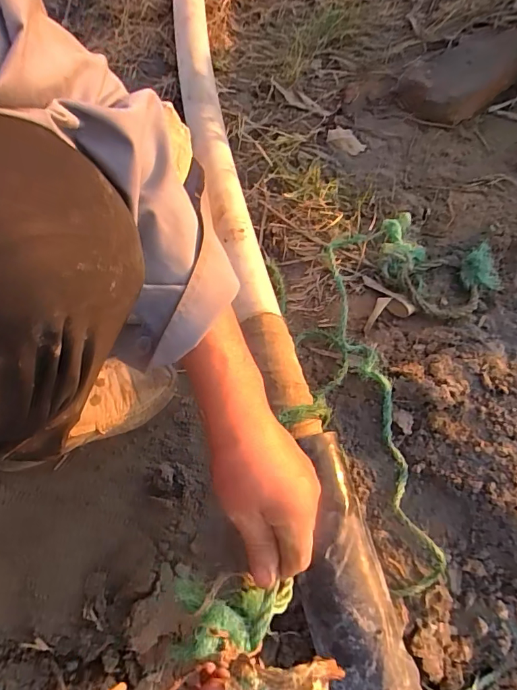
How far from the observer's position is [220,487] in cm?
32.1

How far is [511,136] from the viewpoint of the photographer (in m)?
0.779

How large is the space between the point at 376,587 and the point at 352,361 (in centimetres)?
25.9

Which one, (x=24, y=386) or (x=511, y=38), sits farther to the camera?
(x=511, y=38)

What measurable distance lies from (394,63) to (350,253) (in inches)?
17.86

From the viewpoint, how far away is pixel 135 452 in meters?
0.546

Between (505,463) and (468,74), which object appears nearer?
(505,463)

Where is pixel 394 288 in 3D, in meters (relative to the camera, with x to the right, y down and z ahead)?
(0.186, -0.077, 0.634)

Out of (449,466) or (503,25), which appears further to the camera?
(503,25)

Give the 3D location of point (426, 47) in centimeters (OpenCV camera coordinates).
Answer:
(31.1, -55.3, 87.8)

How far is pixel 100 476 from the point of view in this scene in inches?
21.11

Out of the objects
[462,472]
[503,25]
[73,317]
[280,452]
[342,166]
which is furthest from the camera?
[503,25]

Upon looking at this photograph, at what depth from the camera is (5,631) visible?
0.498 meters

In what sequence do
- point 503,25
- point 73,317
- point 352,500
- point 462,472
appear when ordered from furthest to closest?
1. point 503,25
2. point 462,472
3. point 352,500
4. point 73,317

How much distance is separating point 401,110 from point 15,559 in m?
0.906

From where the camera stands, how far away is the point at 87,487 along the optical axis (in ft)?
1.752

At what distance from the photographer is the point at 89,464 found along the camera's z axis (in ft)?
1.789

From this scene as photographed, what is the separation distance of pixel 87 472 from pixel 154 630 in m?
0.195

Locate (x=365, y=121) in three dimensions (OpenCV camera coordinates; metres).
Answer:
(0.188, -0.395, 0.826)

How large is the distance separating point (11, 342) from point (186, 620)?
43.1cm

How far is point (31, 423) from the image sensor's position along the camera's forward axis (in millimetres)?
231

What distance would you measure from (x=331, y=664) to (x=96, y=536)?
320mm

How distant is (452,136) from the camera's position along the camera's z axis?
0.784m
